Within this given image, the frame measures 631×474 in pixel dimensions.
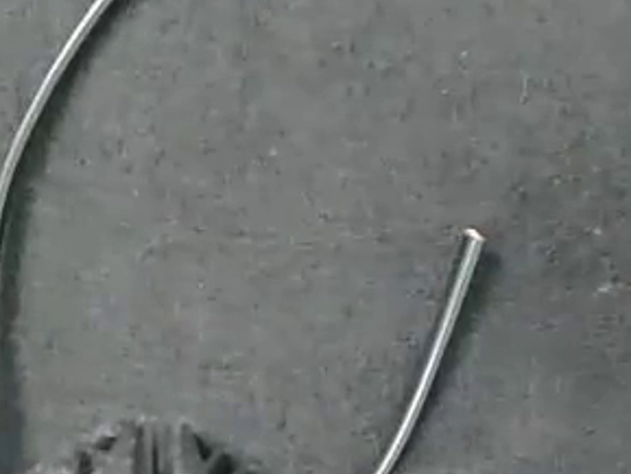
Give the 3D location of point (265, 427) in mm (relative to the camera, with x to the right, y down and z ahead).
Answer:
(-10, 38, 194)

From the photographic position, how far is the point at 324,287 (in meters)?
0.193

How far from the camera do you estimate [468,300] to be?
0.625ft

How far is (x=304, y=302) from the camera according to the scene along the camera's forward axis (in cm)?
19.4

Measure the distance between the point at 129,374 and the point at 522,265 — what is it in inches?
3.12

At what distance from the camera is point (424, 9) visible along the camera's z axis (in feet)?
0.627

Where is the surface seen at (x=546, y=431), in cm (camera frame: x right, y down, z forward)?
(4.3, 3.7, 18.9)

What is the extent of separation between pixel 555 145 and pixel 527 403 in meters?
0.048

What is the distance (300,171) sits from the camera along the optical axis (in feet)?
0.635

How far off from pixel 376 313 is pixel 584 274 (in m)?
0.038

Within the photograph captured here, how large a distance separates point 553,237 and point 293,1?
0.216 feet

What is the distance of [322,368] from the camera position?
193 millimetres

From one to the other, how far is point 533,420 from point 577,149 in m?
0.051

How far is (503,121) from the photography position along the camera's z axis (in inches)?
7.48

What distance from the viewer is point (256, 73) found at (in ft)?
0.636

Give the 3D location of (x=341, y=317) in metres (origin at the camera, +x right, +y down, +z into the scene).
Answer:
(0.005, 0.016, 0.193)

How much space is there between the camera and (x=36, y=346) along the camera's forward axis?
19.9 cm

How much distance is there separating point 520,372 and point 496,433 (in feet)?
0.041
